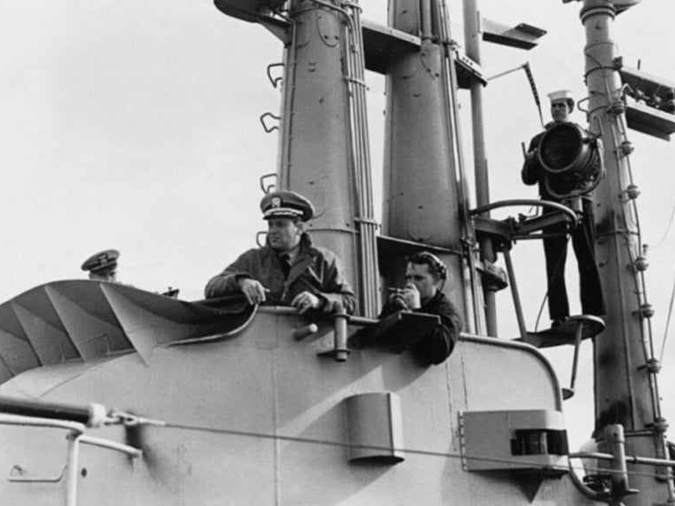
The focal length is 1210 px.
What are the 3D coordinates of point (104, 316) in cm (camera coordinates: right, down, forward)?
(-157, 43, 820)

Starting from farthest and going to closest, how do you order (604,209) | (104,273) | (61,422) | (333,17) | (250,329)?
1. (604,209)
2. (333,17)
3. (104,273)
4. (250,329)
5. (61,422)

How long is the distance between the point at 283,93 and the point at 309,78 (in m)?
0.36

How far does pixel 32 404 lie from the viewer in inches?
237

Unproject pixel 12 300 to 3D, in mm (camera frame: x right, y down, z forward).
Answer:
(-2271, 335, 8543)

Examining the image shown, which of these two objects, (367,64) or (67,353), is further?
(367,64)

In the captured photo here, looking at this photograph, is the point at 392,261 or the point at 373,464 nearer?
the point at 373,464

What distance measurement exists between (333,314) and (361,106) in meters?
3.64

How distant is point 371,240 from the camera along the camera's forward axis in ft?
36.4

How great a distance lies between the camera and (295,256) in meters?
8.68

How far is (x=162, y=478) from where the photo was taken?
7.55m

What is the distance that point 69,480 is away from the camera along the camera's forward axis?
649 centimetres

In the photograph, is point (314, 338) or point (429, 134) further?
point (429, 134)

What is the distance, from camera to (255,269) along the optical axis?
8676 mm

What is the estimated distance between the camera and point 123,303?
26.2ft

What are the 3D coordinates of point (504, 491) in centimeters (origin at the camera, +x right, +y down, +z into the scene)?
(125, 178, 896)

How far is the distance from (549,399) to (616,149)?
31.4ft

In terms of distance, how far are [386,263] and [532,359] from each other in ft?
9.78

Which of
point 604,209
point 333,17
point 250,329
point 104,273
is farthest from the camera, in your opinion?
point 604,209

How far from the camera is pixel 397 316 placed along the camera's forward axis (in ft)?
27.2

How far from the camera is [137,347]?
7862mm

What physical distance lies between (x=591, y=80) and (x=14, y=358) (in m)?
12.3

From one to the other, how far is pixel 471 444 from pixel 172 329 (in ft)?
7.97
